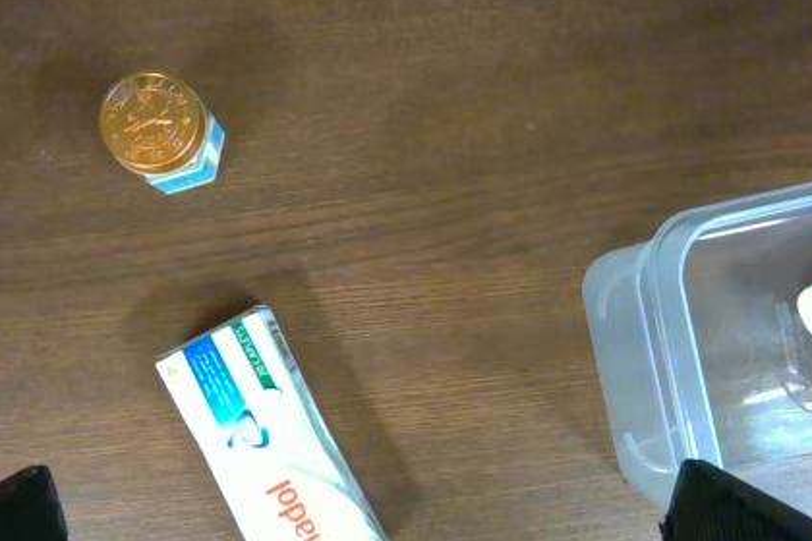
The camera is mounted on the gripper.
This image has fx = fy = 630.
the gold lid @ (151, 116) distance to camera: 241 millimeters
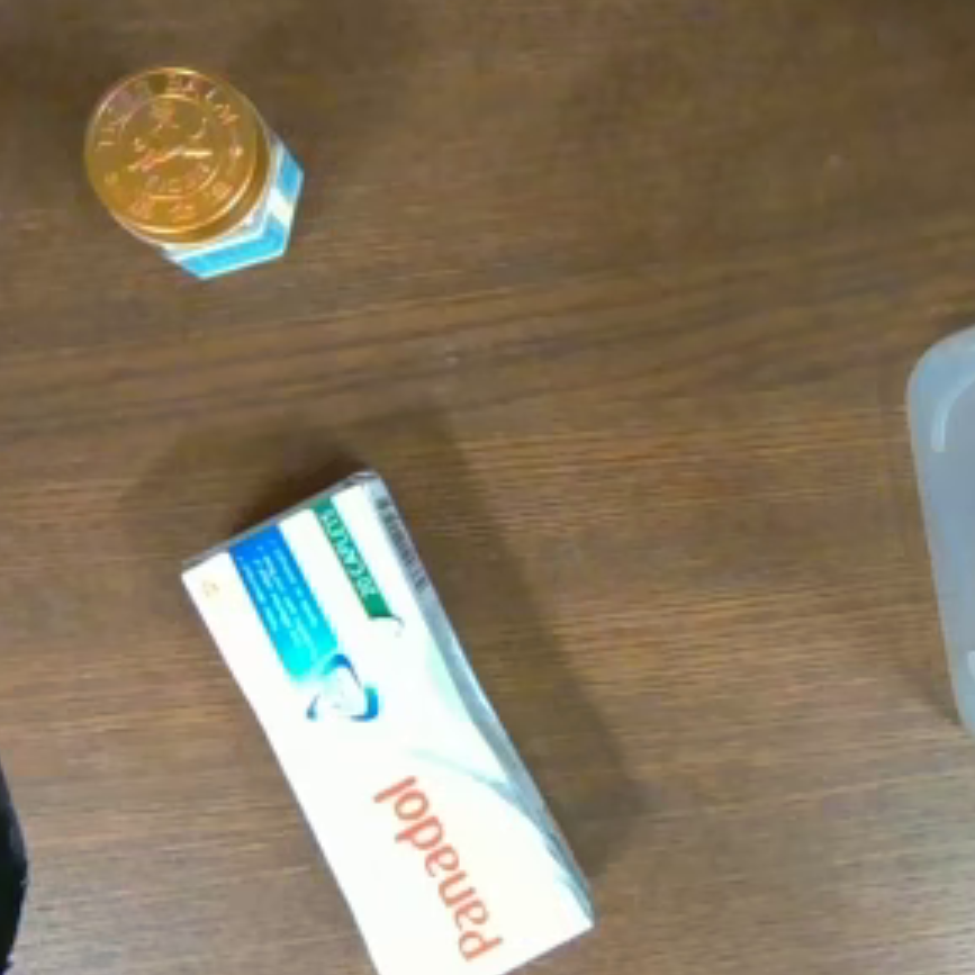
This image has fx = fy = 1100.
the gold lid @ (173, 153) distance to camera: 241 millimeters
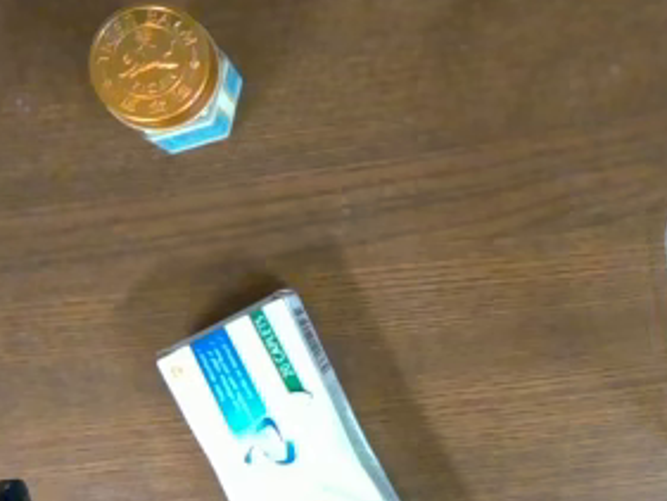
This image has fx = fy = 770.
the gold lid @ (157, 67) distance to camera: 242 millimeters
